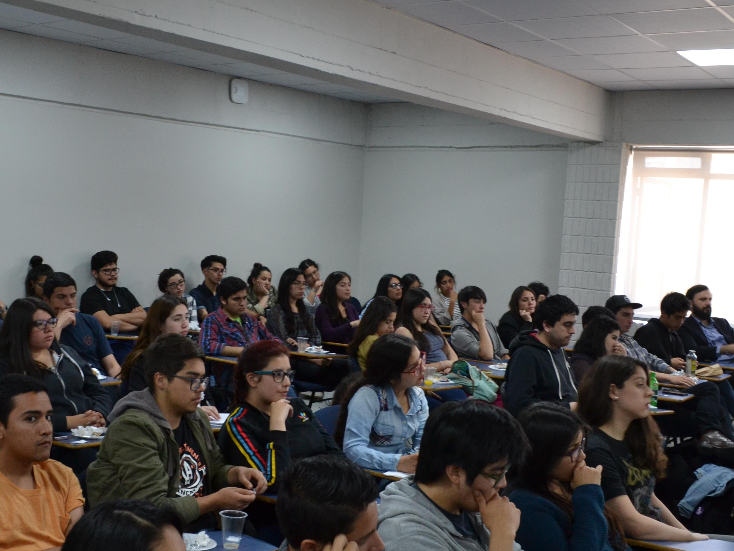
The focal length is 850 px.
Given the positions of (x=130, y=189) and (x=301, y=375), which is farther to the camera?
(x=130, y=189)

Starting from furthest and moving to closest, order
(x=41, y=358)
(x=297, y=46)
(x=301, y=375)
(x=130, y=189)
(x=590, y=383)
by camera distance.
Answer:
(x=130, y=189), (x=301, y=375), (x=297, y=46), (x=41, y=358), (x=590, y=383)

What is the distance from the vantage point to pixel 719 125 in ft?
28.9

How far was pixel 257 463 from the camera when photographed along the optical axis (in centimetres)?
305

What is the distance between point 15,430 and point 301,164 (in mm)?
8186

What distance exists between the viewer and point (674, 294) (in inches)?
273

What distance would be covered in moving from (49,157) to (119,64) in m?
1.18

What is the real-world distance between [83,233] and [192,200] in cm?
139

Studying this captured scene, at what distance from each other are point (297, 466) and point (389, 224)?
30.8 ft

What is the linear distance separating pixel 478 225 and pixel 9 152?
549 centimetres

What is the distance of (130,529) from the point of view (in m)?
1.45

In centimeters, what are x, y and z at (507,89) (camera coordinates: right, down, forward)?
(121, -162, 754)

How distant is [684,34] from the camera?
21.2 ft

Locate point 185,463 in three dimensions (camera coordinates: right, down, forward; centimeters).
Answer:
(-62, 64, 284)

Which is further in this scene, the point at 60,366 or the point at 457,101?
the point at 457,101

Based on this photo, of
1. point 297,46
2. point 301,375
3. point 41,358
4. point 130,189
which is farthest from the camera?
point 130,189

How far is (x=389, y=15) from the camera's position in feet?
20.0

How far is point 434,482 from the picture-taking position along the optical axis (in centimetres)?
213

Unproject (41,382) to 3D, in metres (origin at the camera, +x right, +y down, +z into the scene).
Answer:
(-1.12, 0.37, 2.87)

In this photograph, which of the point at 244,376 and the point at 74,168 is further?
the point at 74,168

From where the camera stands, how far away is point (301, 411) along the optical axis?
3394 millimetres

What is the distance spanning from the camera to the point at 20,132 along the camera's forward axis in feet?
23.9

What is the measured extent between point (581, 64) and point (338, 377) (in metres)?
3.63
